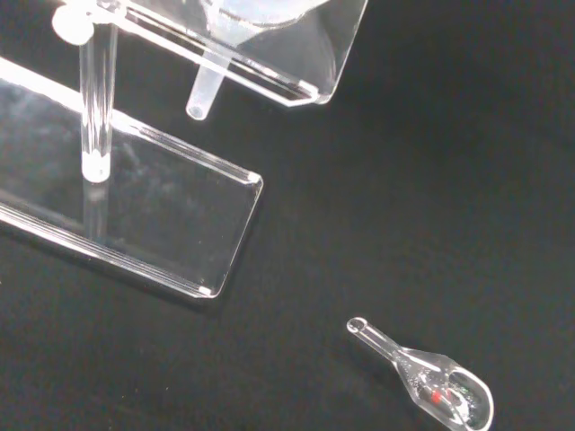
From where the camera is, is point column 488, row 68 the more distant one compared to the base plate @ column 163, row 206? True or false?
True
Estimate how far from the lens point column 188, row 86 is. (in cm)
Estimated at 40.6 centimeters.
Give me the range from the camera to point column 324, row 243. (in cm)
About 38.4 centimeters from the camera.
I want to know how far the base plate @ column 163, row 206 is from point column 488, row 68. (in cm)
I'd say 34.6 centimeters.
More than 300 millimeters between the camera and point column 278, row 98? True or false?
False
